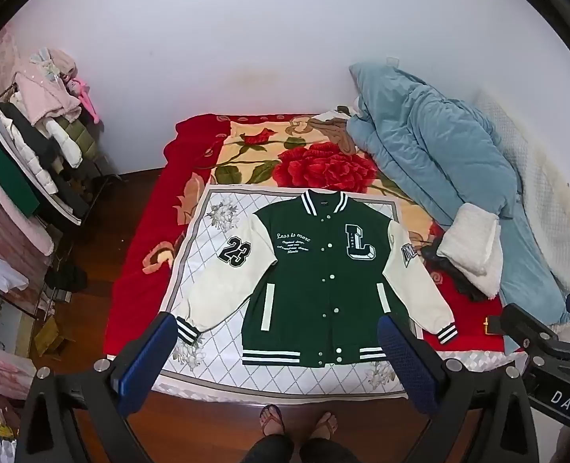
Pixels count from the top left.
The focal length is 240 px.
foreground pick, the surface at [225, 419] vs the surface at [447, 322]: surface at [447, 322]
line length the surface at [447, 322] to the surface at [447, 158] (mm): 630
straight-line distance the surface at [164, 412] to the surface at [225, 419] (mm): 378
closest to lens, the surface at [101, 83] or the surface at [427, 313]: surface at [427, 313]
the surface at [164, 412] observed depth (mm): 987
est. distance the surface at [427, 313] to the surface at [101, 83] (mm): 2119
